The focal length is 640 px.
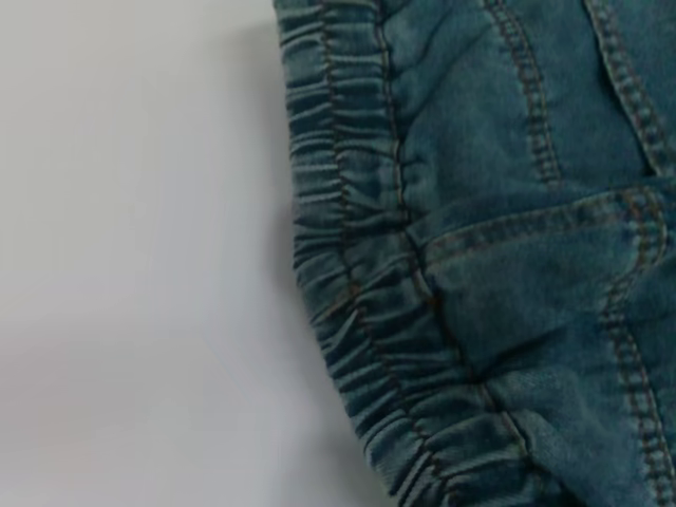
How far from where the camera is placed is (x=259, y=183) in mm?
349

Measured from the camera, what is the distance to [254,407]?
0.31 meters

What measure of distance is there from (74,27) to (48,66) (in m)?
0.03

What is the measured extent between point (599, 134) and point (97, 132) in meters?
0.27

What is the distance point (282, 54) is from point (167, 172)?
0.09 metres

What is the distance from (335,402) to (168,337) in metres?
0.09

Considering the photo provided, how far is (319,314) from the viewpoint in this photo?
1.043ft

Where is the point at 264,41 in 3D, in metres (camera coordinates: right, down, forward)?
(-0.039, -0.126, 0.380)

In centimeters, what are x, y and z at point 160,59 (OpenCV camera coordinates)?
(-10.0, -11.5, 37.8)

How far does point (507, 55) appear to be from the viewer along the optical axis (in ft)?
1.15

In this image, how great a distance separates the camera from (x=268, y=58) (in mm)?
376

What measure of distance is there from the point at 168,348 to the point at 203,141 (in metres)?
0.12

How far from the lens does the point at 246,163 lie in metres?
0.35

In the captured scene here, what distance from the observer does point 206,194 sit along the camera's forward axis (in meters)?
0.35

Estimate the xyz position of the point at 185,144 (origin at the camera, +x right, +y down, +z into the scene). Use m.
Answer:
(-0.081, -0.063, 0.358)

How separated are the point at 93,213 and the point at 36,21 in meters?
0.14

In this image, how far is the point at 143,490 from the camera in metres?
0.29

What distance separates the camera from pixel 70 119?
366 mm
